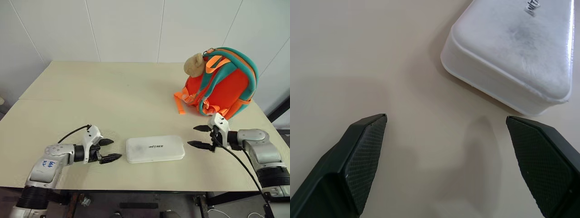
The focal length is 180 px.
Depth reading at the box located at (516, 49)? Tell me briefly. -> 10.6cm.
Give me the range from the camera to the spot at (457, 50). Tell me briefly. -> Depth: 10.5cm.
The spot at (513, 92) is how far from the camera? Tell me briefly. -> Depth: 11.2cm.
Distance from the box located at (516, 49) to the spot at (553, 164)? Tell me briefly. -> 7.0cm
